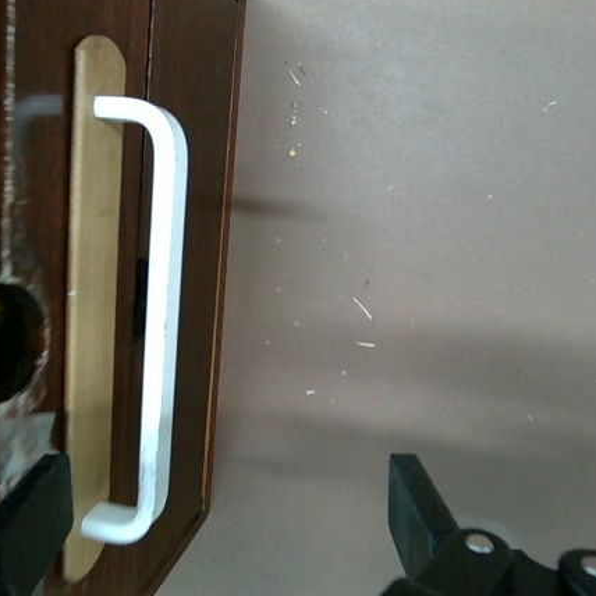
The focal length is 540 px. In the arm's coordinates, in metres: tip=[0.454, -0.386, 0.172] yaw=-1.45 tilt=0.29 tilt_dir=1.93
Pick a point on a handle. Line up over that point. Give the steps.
Handle: at (119, 525)
Where the gripper would land: (329, 323)
Error right in the picture: about -0.046 m
Error up in the picture: about -0.033 m
Picture right, in the arm's axes = (cos(yaw), sin(yaw)) = (cos(-1.45), sin(-1.45)) = (0.121, -0.993)
Picture up, in the arm's axes = (-sin(yaw), cos(yaw)) = (0.993, 0.121)
Move = error right * picture right + error up * picture up = -0.046 * (0.121, -0.993) + (-0.033) * (0.993, 0.121) = (-0.038, 0.042) m
Target = tip + move = (0.454, -0.386) + (-0.038, 0.042) = (0.416, -0.344) m
Distance to move = sqrt((-0.038)^2 + 0.042^2) = 0.057 m
Already lined up (within 0.02 m)? 0.057 >= 0.02, so no
